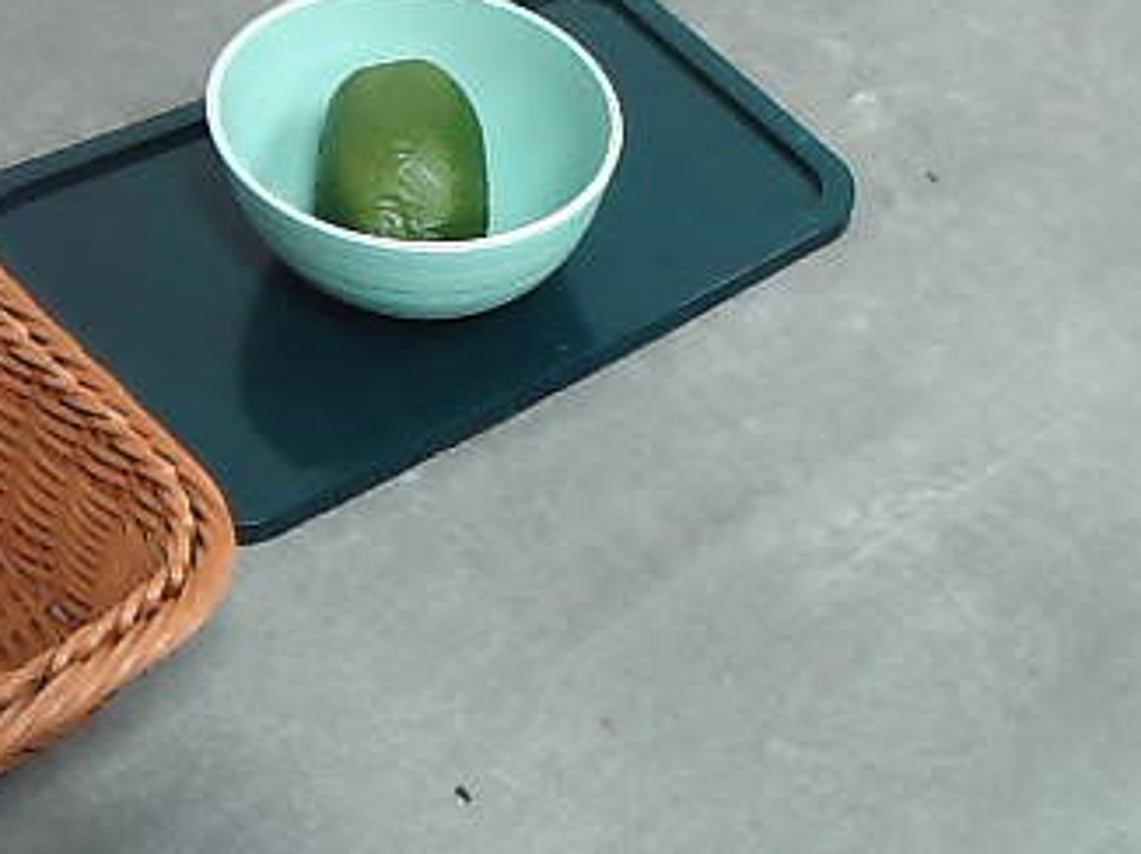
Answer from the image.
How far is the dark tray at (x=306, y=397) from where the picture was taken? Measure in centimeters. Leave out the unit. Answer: 47.8
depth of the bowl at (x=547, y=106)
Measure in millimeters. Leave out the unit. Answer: 515
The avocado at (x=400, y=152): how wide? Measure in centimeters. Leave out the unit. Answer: 4.9
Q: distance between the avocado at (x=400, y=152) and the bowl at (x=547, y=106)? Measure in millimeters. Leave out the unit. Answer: 57
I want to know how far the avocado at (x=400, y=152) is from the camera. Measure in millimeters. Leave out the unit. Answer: 483
